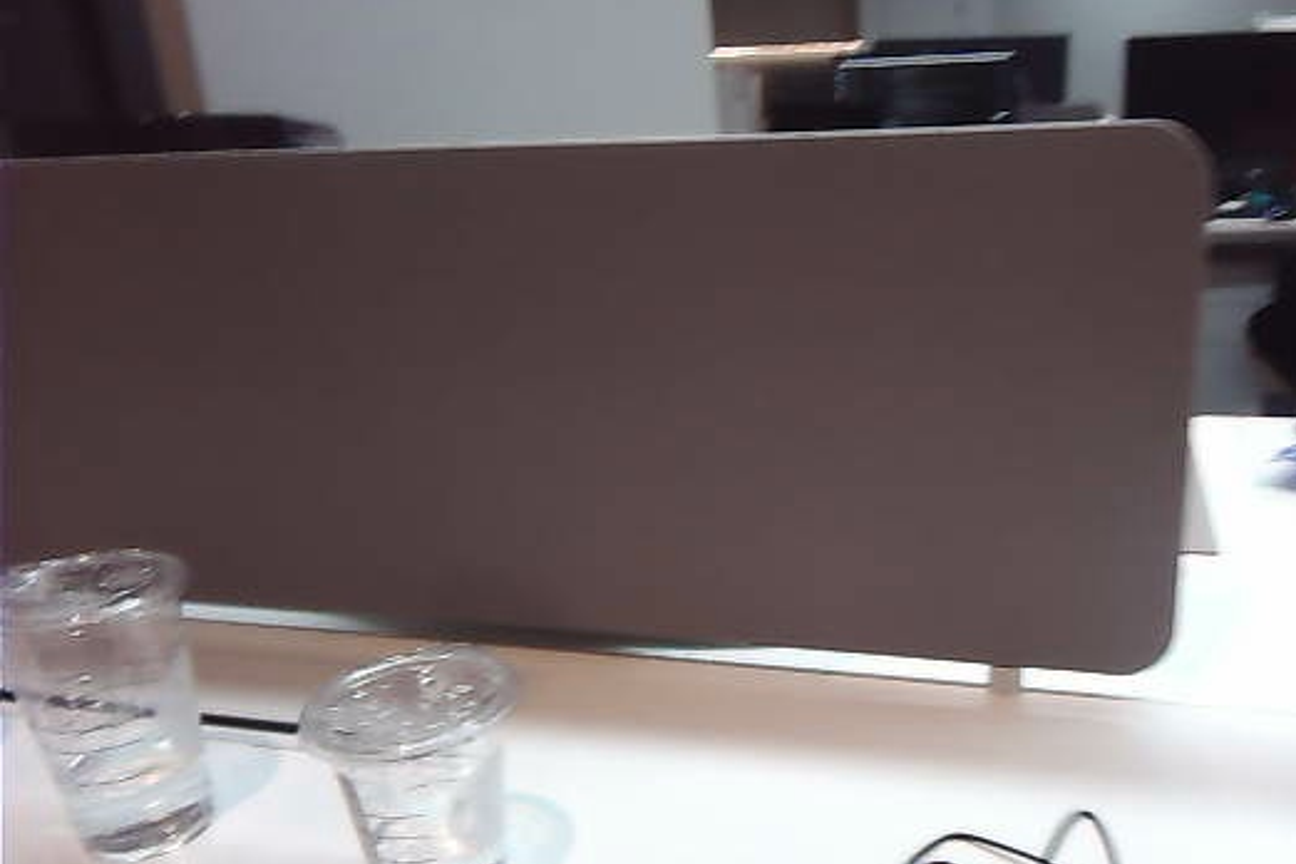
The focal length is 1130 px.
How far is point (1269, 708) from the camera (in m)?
0.711
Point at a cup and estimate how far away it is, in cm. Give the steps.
Pixel: (95, 651)
Edges: (88, 556), (123, 859)
Size in pixels = sqrt((123 - 88)**2 + (859 - 556)**2) = 305 px
Real size ~ 15.9 cm
Distance = focal length * real size / size in pixels = 1130 * 15.9 / 305 = 58.9 cm
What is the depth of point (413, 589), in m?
0.818
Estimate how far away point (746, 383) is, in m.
0.693
